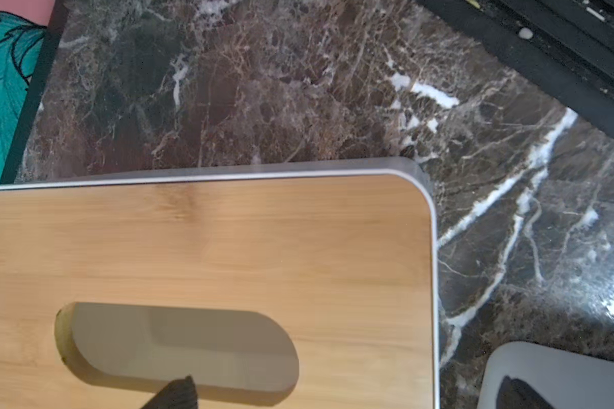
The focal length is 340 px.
pre-approach fingertip alignment for the bamboo-lidded tissue box located at <254, 280>	3.3 cm left, 0.9 cm up
remaining stroke from the jaw tips to the bamboo-lidded tissue box located at <254, 280>	3.6 cm
